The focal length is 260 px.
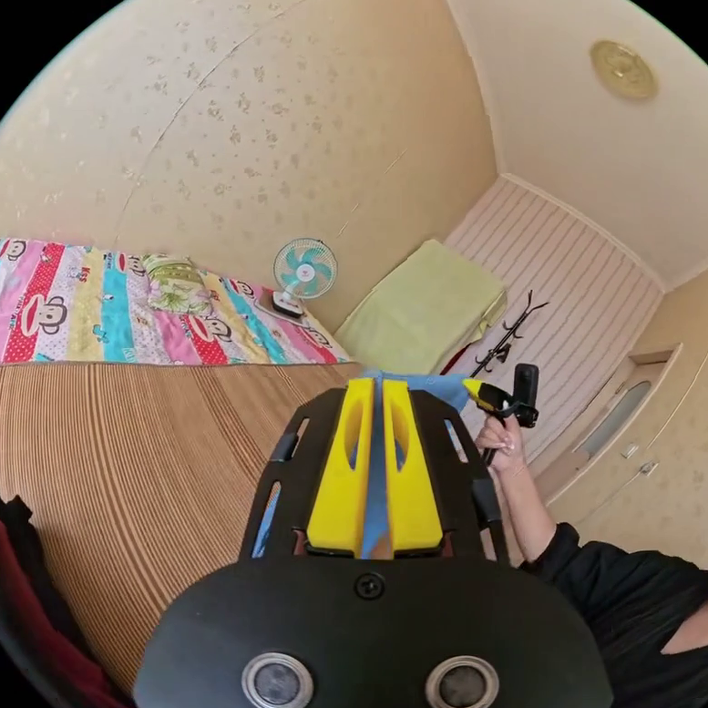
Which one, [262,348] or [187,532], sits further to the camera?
[262,348]

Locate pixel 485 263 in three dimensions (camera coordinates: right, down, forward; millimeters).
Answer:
(1177, -857, 2122)

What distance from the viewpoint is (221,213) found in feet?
3.523

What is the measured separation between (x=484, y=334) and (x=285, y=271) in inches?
66.21

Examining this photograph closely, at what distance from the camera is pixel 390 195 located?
1.599 m

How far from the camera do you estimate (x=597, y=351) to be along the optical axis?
1.603 m

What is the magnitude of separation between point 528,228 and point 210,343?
8.714 ft

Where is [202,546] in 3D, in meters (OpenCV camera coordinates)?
(-0.274, 0.317, 0.326)

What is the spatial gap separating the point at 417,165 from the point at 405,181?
152 millimetres

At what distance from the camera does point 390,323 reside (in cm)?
209.7

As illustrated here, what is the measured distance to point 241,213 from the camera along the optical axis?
44.83 inches

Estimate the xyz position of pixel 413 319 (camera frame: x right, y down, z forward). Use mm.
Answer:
(468, -281, 2028)

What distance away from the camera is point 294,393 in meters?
0.887

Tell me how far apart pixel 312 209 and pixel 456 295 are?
123.7 centimetres

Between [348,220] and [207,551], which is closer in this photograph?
[207,551]

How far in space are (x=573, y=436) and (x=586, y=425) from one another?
0.150m

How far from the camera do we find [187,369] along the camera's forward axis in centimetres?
66.5

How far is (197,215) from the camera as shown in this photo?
39.27 inches

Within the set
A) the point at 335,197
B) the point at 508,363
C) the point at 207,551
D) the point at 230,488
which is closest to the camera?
the point at 207,551

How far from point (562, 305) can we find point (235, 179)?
2.500 m

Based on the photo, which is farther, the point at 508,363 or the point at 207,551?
the point at 508,363

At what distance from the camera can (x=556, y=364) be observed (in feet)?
5.833

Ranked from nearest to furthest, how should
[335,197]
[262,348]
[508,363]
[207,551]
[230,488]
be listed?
[207,551] < [230,488] < [262,348] < [335,197] < [508,363]
